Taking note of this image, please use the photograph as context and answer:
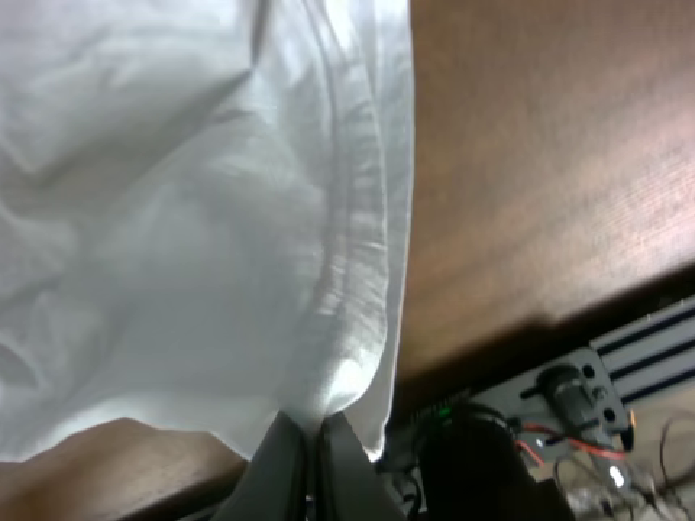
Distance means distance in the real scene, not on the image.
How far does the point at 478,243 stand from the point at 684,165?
123 mm

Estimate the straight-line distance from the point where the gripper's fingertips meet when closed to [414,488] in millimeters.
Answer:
268

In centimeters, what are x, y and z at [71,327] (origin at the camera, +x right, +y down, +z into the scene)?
(-19.3, 4.7, 31.3)

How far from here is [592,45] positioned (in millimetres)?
270

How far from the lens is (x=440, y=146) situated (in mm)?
288

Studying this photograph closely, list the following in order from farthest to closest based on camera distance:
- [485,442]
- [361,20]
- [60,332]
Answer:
[60,332] → [485,442] → [361,20]

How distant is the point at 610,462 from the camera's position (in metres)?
0.29

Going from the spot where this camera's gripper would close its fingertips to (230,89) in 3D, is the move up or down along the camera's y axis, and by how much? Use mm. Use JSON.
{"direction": "up", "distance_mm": 135}

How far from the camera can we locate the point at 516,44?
270 mm

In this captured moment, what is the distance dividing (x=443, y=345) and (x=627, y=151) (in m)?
0.16

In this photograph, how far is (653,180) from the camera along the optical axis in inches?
11.46

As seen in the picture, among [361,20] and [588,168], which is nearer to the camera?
[361,20]

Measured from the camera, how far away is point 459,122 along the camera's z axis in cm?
28.3

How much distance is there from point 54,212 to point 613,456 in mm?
385

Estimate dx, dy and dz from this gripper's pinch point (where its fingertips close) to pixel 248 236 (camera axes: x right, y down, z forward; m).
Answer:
(-0.054, -0.049, 0.194)

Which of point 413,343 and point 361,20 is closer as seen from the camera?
point 361,20

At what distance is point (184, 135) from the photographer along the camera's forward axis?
278mm

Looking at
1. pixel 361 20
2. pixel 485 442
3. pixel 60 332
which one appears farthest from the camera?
pixel 60 332

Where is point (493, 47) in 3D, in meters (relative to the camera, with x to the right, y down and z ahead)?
(0.081, -0.121, 0.271)

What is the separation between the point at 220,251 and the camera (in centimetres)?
29.6

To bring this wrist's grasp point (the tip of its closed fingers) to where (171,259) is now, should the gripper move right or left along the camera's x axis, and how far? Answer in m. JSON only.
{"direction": "left", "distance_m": 0.108}

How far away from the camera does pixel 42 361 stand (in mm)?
316

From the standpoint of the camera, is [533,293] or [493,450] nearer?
[493,450]

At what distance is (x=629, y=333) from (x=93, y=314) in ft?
1.14

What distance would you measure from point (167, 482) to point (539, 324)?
1.017 ft

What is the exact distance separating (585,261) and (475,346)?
0.09 metres

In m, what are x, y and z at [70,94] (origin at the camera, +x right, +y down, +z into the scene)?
(-0.172, -0.103, 0.275)
